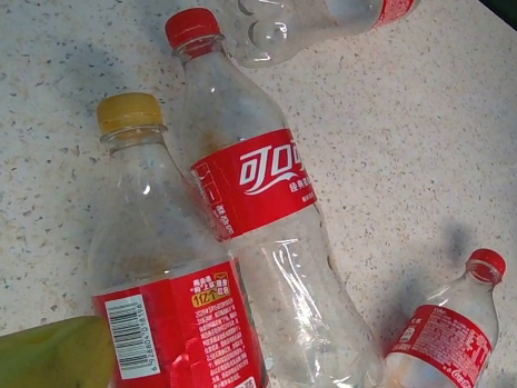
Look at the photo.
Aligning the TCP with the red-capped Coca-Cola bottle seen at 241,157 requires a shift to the left.
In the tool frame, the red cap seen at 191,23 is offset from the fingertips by 7.6 cm to the left, 4.3 cm up and 18.7 cm forward.
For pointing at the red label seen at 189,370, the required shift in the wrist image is down.
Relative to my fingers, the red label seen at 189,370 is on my left.
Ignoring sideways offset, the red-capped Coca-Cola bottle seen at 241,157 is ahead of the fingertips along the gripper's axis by 14.1 cm.
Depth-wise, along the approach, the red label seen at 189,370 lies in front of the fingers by 5.7 cm.
